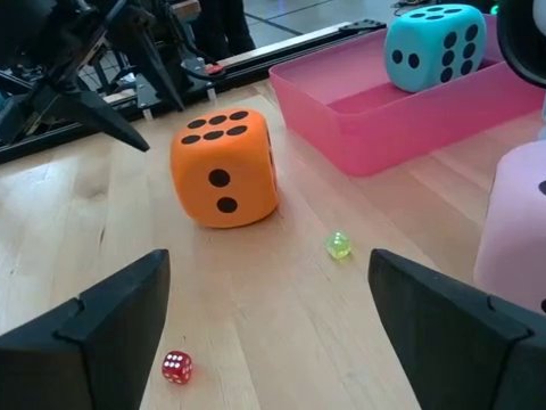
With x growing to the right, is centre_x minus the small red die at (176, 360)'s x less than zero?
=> No.
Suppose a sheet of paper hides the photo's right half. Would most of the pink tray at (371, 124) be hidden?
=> Yes.
